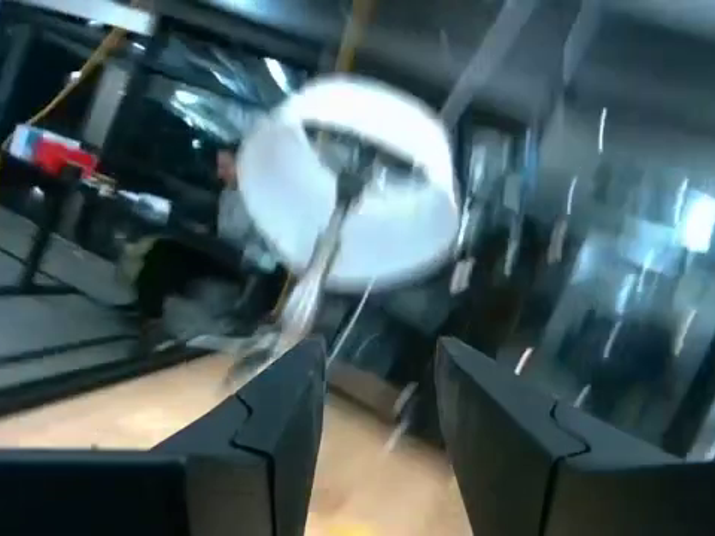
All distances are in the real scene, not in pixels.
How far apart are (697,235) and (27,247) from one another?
438.2 cm

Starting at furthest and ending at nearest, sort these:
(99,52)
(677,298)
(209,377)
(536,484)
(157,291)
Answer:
(99,52) > (157,291) > (677,298) > (209,377) > (536,484)

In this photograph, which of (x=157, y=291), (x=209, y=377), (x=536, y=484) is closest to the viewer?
(x=536, y=484)

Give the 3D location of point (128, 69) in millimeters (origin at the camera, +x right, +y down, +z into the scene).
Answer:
(-1761, -1530, 3618)

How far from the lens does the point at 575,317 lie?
2258 mm

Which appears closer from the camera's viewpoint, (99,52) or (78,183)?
(78,183)

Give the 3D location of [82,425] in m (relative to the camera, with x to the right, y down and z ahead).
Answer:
(-0.264, 0.151, 0.445)

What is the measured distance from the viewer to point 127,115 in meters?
3.652

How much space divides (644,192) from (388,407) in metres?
1.977

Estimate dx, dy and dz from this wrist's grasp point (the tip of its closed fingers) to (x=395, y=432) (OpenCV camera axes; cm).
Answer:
(5.4, 23.9, 65.1)

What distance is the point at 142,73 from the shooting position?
3.611 m

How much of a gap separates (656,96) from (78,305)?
139.03 inches

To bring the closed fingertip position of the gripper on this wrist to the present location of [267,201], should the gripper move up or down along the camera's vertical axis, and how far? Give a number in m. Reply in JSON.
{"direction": "up", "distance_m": 0.113}

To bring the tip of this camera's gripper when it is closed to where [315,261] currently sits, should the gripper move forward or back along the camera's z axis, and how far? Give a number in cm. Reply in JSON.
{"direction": "forward", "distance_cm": 55.7}

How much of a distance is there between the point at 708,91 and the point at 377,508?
2.532 m

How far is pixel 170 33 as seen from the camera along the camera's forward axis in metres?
3.556

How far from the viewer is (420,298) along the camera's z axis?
4.338ft

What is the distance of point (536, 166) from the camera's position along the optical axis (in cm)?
233.6

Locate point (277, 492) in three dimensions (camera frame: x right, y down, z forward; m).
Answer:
(-0.010, 0.029, 0.061)

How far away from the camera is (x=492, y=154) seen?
7.789 ft

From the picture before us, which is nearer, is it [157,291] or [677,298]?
[677,298]

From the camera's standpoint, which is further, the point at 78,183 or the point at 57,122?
the point at 57,122

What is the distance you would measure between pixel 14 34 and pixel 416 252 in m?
4.569

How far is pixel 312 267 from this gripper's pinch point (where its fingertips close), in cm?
56.3

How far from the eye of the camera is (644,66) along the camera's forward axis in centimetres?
228.5

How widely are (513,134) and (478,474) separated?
98.02 inches

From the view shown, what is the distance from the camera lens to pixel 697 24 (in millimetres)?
2251
